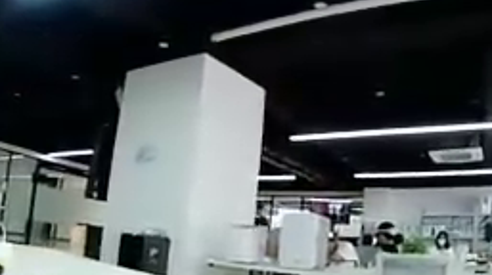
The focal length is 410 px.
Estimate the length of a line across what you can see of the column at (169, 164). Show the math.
True size ≈ 143.0 cm
Endpoints: (114, 157), (256, 175)
Apparent size = √((256 − 114)² + (175 − 157)²) = 143 px
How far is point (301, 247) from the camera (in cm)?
272.8
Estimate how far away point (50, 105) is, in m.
5.337
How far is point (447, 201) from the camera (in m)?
5.208
